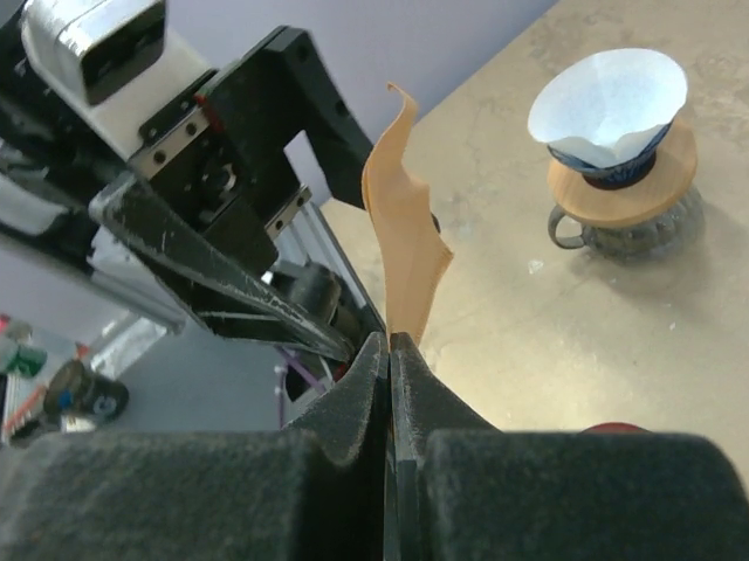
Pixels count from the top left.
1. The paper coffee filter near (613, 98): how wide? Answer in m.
0.102 meters
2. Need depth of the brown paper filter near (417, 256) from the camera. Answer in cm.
16.3 centimeters
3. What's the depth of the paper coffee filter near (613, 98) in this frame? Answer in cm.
38.3 centimeters
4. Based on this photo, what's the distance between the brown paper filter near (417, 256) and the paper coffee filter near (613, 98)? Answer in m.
0.303 meters
